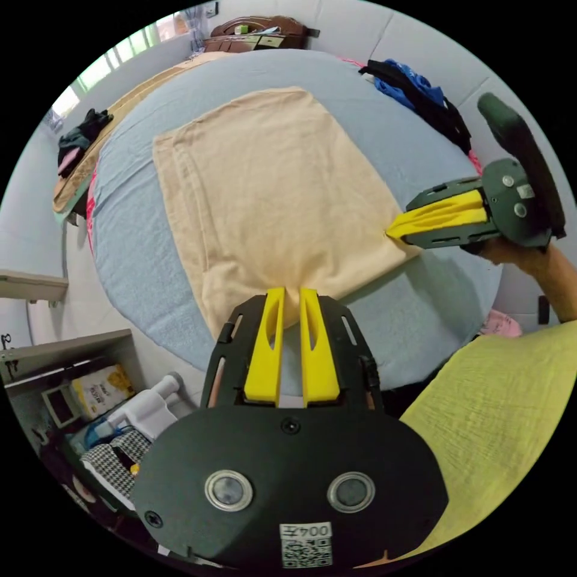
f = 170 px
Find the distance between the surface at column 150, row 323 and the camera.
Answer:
roughly 24.4 cm
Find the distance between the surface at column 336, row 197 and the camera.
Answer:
roughly 26.2 cm
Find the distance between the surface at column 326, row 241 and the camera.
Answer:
roughly 25.3 cm
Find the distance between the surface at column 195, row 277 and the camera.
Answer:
roughly 23.8 cm
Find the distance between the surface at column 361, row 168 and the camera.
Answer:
roughly 27.3 cm
